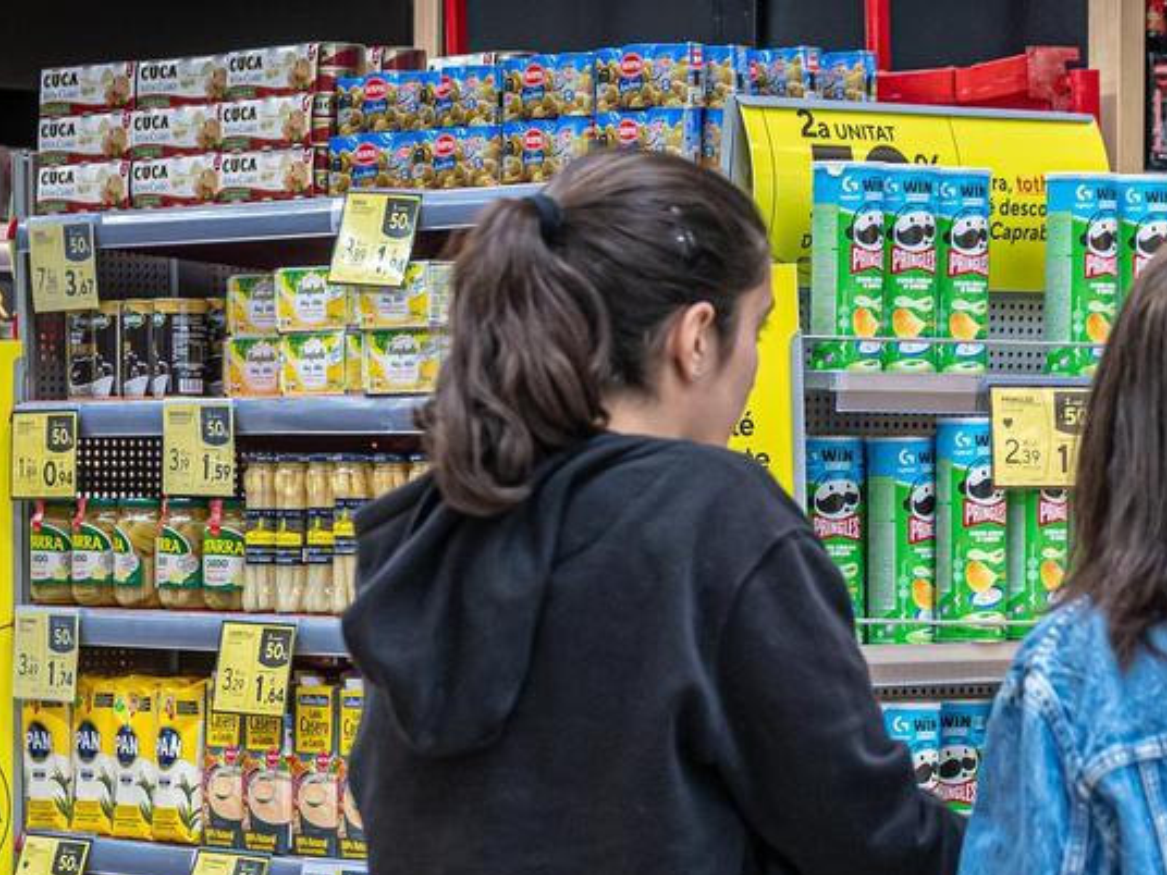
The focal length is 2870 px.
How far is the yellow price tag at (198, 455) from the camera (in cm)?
446.5
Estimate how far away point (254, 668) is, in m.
4.352
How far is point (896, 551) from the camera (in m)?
4.043
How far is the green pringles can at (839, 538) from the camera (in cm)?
402.0
